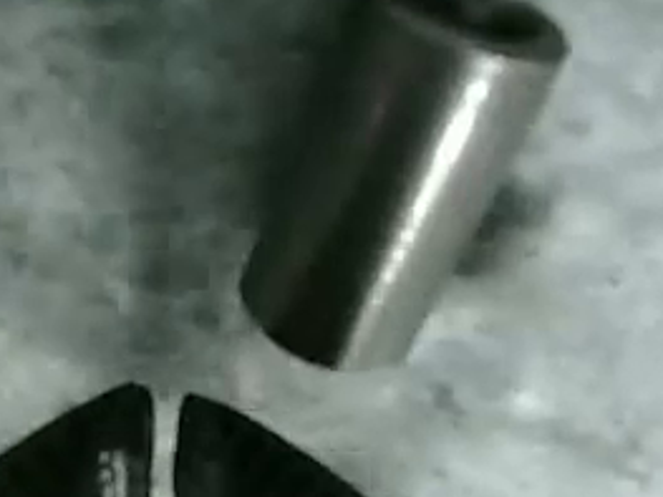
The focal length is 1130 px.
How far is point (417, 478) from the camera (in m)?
0.132
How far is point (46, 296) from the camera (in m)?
0.118
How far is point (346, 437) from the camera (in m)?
0.129
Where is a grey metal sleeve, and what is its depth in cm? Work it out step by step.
Location: (424, 109)
Opposite edges: (306, 126), (482, 214)
Size in the image = sqrt((482 - 306)^2 + (214 - 126)^2) = 197 px
Actual size: about 1.8 cm
Depth = focal length * actual size / size in the image = 1130 * 1.8 / 197 = 10.3 cm
